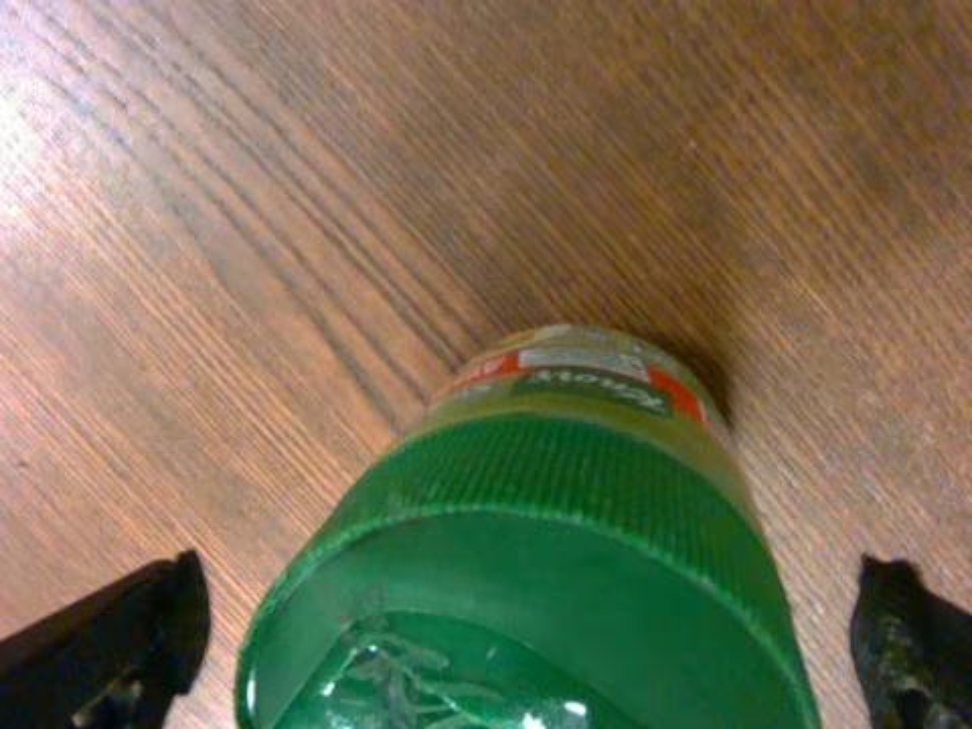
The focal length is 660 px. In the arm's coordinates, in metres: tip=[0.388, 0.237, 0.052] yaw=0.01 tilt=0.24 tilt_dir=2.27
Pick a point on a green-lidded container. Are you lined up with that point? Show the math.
Green-lidded container: pixel (529, 586)
Spot straight below the gripper: (552, 455)
Offset right in the image ≈ 0.005 m, after correcting for the viewing angle (in raw pixels, the point is left of the landing spot)
Offset up in the image ≈ 0.018 m, after correcting for the viewing angle (in raw pixels, the point is below the landing spot)
Image right, in the arm's axes = (cos(yaw), sin(yaw)) = (cos(0.01), sin(0.01)) = (1.000, 0.010)
Image up, in the arm's axes = (-sin(yaw), cos(yaw)) = (-0.010, 1.000)
Move = offset right × image right + offset up × image up = 0.005 × (1.000, 0.010) + 0.018 × (-0.010, 1.000) = (0.005, 0.018) m
New position = tip + move = (0.388, 0.237) + (0.005, 0.018) = (0.393, 0.255) m
Length of the move = √(0.005² + 0.018²) = 0.019 m
Lined up (within 0.02 m)? 0.019 < 0.02, so yes
